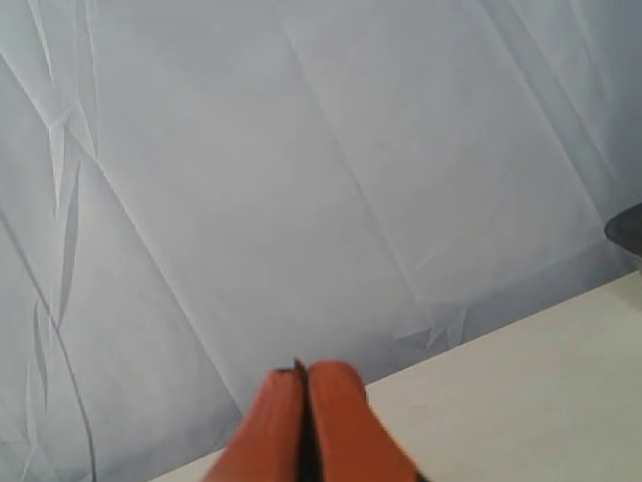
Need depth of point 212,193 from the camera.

71 cm

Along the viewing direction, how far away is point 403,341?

76 cm

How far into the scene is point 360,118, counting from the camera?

69 cm

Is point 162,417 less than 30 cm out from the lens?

no

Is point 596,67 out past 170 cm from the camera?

no

